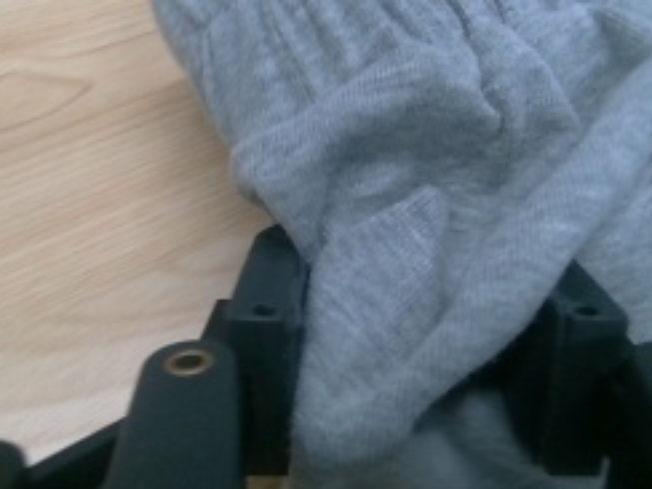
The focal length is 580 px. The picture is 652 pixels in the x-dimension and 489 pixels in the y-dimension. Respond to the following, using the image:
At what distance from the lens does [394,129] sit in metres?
0.088

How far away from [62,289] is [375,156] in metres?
0.066

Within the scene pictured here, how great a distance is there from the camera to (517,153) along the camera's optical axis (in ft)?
0.296

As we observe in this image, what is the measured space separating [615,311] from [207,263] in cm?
7.5

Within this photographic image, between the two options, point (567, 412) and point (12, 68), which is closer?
point (567, 412)

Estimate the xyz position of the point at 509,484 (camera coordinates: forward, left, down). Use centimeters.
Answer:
(8.3, -2.6, 3.4)

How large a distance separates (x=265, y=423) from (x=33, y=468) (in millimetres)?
27

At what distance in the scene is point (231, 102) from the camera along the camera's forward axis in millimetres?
97

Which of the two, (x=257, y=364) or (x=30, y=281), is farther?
(x=30, y=281)

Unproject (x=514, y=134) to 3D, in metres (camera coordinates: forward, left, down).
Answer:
(0.089, -0.029, -0.017)

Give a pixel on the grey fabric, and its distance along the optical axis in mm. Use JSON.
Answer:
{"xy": [466, 86], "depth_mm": 87}

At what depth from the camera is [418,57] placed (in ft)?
0.286

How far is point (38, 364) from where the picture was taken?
4.17 inches

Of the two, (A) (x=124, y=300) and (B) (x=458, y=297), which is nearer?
(B) (x=458, y=297)

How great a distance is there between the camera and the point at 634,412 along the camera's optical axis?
0.212 ft

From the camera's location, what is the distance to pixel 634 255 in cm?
9.2

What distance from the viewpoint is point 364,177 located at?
0.091m

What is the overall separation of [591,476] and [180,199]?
3.53 inches
